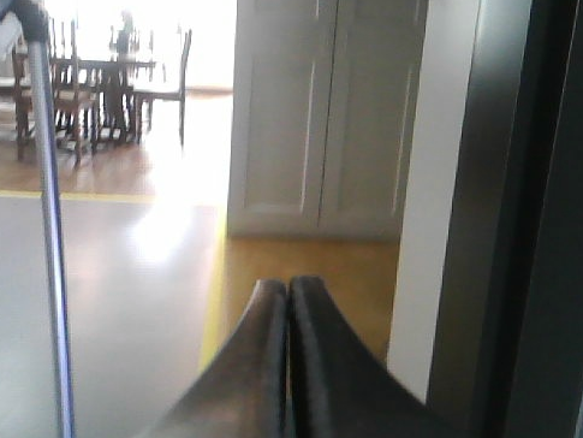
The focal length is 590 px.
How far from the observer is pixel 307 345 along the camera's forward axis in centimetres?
9.2

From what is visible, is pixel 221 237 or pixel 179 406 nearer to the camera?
pixel 179 406

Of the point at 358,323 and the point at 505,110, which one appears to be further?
the point at 358,323

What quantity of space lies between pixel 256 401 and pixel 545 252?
0.260 metres

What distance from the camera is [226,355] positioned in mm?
90

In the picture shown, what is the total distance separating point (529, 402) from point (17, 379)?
1781mm

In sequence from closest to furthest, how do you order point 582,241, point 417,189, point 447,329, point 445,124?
point 582,241 < point 447,329 < point 445,124 < point 417,189

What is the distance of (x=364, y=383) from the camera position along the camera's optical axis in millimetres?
81

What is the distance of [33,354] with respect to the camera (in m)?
1.925

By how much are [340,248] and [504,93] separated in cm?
268.1

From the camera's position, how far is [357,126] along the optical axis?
2968 millimetres

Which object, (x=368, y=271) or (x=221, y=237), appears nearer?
(x=368, y=271)

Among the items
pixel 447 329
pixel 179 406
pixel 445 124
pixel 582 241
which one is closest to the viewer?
pixel 179 406

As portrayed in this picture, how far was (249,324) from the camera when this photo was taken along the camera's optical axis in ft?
0.322

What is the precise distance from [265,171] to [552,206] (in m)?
2.745

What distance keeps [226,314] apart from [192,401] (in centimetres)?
221.1

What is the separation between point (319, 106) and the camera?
2.923 metres

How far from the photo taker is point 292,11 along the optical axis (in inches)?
108.98

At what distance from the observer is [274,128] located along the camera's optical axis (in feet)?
9.675

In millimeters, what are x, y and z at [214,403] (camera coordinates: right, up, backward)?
(-10, -23, -76)

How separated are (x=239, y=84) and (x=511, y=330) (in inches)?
104.04

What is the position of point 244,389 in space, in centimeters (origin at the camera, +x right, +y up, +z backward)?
(-0.6, -2.2, -8.0)

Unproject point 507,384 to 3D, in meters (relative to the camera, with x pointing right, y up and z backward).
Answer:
(0.116, -0.089, -0.334)
